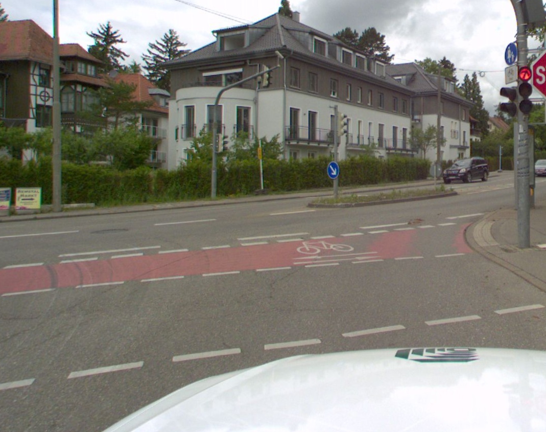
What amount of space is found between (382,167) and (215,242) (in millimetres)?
25884

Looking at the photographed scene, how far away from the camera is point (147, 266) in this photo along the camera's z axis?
8482 mm

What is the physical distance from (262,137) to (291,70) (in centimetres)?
535

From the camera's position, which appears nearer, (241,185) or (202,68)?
(241,185)

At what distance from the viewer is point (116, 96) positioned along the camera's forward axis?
152 ft

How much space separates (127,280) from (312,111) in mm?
32985

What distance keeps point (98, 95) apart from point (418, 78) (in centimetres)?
3455

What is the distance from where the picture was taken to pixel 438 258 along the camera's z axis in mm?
7613

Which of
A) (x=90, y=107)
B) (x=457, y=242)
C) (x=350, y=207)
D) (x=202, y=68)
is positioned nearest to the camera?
(x=457, y=242)

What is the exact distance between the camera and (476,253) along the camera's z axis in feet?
26.1

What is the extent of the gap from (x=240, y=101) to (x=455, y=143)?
3373 centimetres

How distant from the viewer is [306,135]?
38522mm

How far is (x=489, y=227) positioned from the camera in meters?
10.7

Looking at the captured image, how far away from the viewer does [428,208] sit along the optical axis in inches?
614

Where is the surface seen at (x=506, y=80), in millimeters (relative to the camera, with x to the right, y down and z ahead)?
(4196, -2424, 8143)

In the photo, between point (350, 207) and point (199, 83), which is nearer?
point (350, 207)

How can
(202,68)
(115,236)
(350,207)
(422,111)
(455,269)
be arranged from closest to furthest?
(455,269) < (115,236) < (350,207) < (202,68) < (422,111)

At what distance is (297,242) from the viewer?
10034 mm

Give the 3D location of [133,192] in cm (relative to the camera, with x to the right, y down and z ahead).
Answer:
(-611, -120, 2670)

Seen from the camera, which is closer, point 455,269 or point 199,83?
point 455,269

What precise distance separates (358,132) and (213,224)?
106 feet

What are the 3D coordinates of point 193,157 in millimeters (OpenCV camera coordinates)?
(-4537, -3709, 33872)

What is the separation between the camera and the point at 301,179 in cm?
3046
